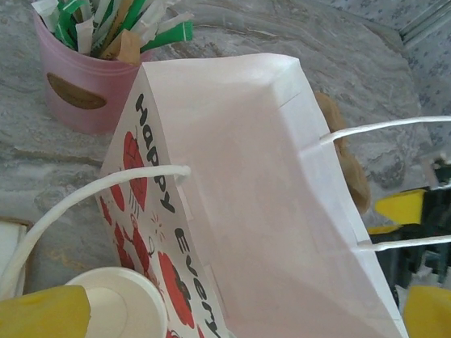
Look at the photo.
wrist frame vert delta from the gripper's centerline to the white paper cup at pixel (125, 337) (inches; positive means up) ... -8
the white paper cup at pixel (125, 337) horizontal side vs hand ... left
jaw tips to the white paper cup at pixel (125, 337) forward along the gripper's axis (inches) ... 6
